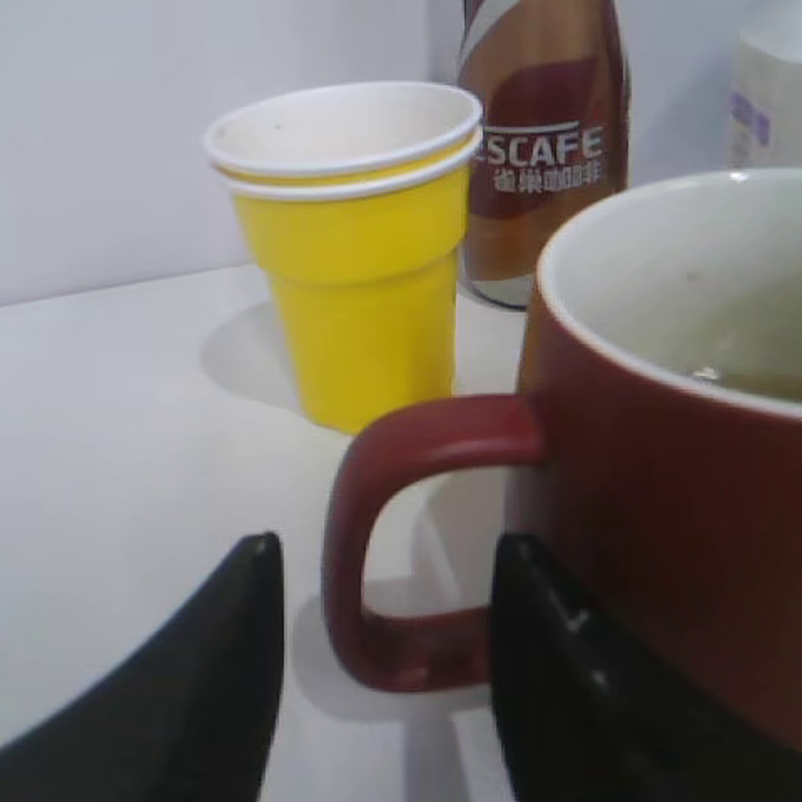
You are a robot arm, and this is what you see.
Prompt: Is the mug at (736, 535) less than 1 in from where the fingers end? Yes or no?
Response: no

